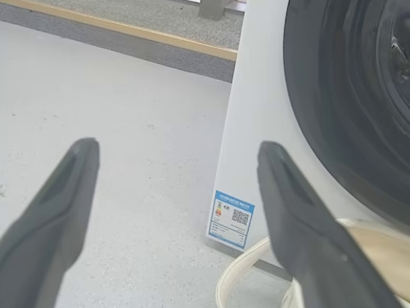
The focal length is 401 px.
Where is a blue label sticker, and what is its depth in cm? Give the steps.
Location: (232, 220)
Endpoints: (211, 215), (250, 225)
Span in pixels = sqrt((250 - 211)^2 + (225 - 215)^2) = 40 px
Real span ≈ 6.1 cm
Depth = focal length * real span / span in pixels = 401 * 6.1 / 40 = 61.2 cm
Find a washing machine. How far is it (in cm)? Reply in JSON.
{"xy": [268, 26], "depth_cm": 45.2}
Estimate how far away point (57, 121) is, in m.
0.886
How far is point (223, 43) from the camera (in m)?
1.064
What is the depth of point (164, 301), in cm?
57.8
